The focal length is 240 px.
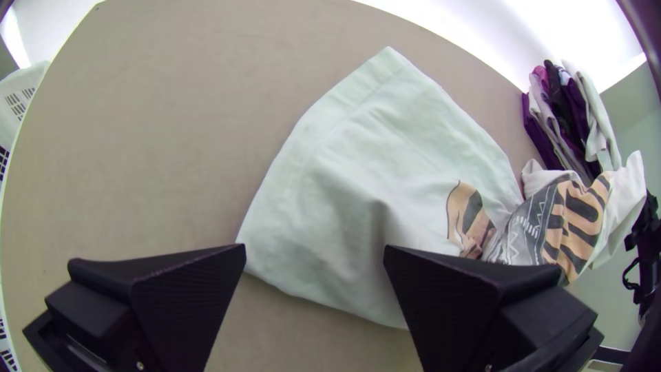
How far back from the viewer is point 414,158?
21.1cm

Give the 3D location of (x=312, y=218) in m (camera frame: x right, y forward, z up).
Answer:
(-0.001, 0.145, -0.017)

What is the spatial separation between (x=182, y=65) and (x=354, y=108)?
17.2 cm

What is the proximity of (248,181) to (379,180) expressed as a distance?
0.328ft

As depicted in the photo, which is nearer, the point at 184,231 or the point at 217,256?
the point at 217,256

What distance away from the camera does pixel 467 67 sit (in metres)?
0.317

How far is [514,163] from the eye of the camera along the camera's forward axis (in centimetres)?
28.6

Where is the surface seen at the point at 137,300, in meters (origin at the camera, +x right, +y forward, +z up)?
(-0.040, 0.038, -0.025)

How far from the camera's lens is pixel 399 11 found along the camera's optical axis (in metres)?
0.309

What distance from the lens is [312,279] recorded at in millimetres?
147

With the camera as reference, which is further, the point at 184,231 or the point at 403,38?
the point at 403,38

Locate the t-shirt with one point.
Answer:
(371, 179)

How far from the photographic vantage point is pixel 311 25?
0.235 meters

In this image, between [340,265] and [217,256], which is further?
[340,265]

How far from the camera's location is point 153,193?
150 millimetres

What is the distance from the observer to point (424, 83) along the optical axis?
8.48 inches

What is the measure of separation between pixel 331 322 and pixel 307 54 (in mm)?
250

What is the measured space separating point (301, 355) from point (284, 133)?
0.580ft
